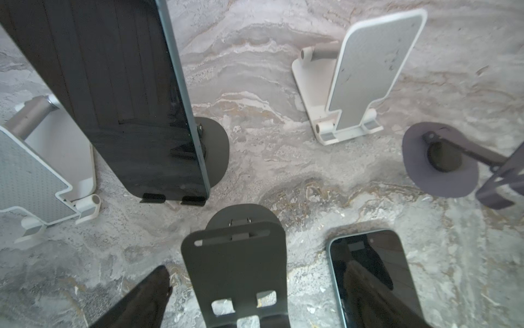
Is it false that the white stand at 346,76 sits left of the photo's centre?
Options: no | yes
yes
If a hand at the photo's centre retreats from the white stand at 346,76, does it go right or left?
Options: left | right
left
